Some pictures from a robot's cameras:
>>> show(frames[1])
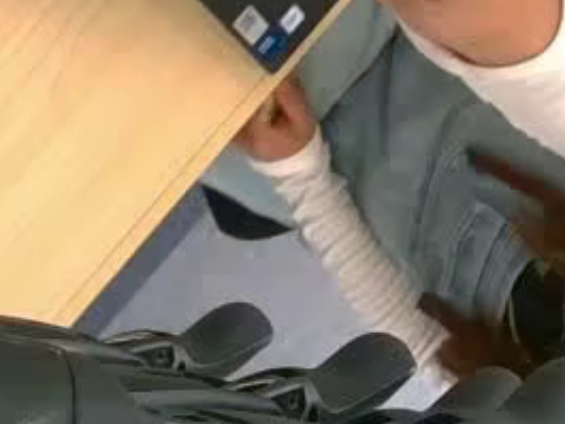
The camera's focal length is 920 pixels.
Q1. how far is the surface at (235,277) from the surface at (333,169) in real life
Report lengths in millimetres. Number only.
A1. 1205

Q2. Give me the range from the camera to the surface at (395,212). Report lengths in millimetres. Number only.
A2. 866

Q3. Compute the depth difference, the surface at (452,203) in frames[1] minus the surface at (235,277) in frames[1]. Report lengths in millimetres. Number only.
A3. -1244

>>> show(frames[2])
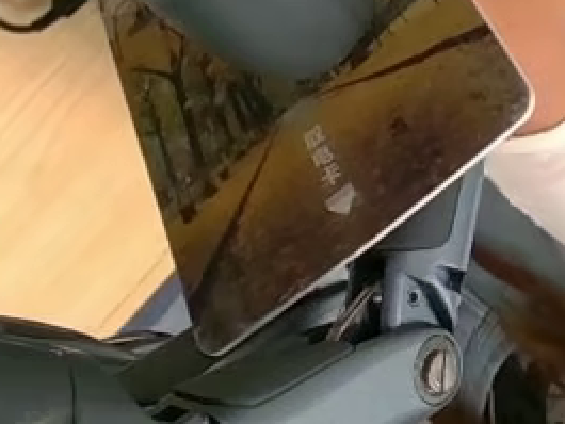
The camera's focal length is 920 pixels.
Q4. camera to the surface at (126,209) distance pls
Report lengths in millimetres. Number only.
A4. 574

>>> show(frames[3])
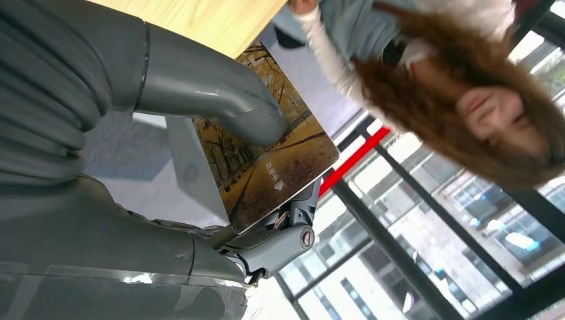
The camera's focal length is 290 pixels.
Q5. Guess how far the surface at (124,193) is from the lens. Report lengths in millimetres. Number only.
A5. 1981

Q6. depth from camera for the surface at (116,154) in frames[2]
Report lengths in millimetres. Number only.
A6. 547

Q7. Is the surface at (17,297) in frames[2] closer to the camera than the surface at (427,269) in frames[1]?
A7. Yep.

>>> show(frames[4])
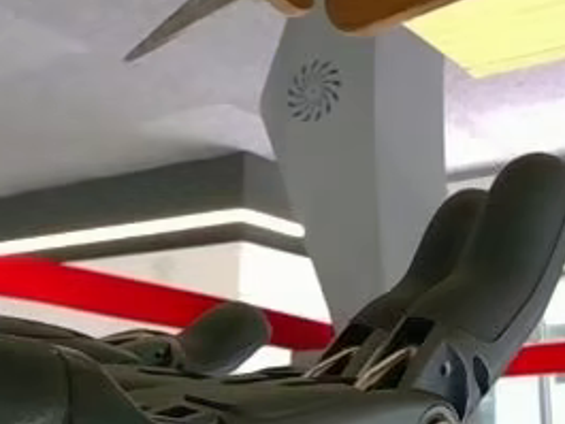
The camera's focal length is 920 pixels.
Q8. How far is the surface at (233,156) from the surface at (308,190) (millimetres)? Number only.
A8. 2070

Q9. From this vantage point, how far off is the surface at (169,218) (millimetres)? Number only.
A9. 3395

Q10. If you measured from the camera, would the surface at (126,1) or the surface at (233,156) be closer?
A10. surface at (126,1)

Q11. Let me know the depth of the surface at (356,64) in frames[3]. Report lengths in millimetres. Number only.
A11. 785

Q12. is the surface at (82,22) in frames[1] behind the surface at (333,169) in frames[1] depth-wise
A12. Nope.

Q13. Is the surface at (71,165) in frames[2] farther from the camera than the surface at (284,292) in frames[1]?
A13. Nope.

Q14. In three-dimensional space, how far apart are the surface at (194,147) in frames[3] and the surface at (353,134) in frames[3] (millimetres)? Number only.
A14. 2556

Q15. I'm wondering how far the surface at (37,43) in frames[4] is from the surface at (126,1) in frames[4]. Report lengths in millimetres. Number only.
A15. 400

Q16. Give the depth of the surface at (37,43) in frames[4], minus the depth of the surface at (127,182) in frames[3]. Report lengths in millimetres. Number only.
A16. 591

